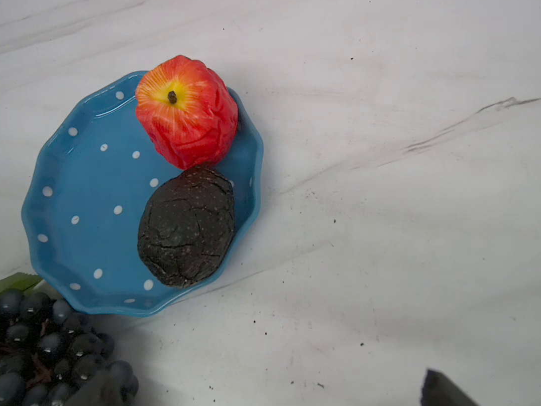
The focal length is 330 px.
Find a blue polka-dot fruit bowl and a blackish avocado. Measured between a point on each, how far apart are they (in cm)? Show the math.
Blue polka-dot fruit bowl: at (99, 168), depth ≈ 28.7 cm
Blackish avocado: at (185, 230), depth ≈ 19.7 cm
Offset in the image plane ≈ 10.6 cm
Depth offset = 28.7 − 19.7 = 9.0 cm
Total distance = √(offset in the image plane² + depth offset²) = √(10.6² + 9.0²) = 13.9 cm
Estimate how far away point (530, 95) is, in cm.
26.4
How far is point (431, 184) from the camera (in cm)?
25.2
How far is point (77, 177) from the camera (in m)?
0.286
